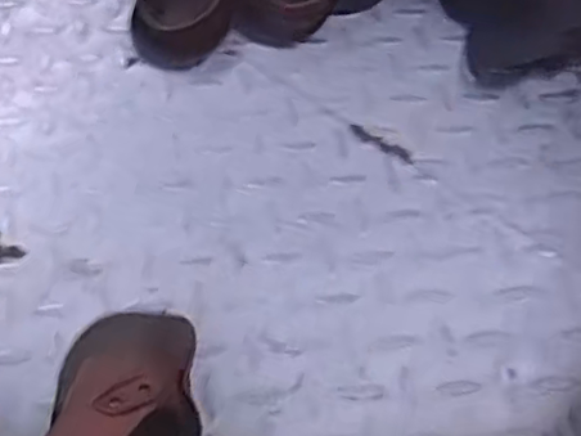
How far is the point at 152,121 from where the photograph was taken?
2.006 ft

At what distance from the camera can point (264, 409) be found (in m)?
0.51

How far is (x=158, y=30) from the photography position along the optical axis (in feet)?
2.09

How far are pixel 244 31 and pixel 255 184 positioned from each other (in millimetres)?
146

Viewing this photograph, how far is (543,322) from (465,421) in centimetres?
8.9

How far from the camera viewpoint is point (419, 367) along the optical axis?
1.769ft

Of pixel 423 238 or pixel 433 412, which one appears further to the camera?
pixel 423 238

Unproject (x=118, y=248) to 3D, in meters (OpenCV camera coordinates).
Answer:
(-0.119, 0.021, 0.554)

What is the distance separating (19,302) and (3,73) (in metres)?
0.20

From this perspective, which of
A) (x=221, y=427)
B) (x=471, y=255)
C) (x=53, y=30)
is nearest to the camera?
(x=221, y=427)

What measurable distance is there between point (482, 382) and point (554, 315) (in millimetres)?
72

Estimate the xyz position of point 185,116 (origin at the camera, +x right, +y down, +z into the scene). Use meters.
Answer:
(-0.081, -0.079, 0.616)

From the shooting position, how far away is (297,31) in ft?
2.14

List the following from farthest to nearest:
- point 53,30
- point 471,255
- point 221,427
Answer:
point 53,30 > point 471,255 > point 221,427

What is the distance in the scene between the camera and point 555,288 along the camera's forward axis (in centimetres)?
57.8

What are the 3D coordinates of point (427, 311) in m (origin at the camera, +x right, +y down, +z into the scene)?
(0.089, 0.061, 0.557)

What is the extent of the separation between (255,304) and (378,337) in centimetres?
8.3

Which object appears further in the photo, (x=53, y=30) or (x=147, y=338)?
(x=53, y=30)

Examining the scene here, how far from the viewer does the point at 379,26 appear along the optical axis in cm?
68.5

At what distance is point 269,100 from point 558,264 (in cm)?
23.8

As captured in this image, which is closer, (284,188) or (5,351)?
(5,351)

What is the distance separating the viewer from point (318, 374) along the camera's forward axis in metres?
0.53

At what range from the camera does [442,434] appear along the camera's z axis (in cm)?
52.2
